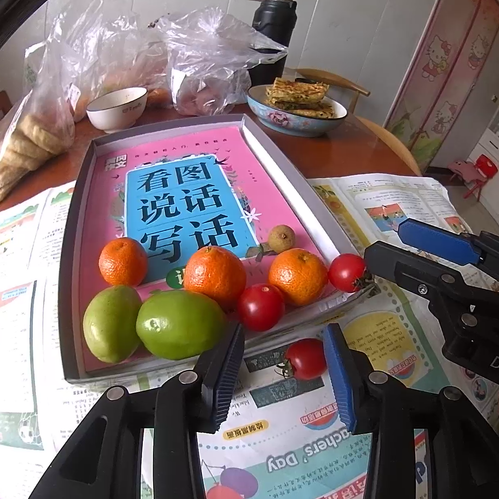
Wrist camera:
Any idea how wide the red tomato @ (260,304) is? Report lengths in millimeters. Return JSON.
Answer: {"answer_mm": 29}
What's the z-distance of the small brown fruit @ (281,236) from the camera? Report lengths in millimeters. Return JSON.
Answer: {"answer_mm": 201}
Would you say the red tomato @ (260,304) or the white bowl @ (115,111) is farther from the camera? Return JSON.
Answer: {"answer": "white bowl"}
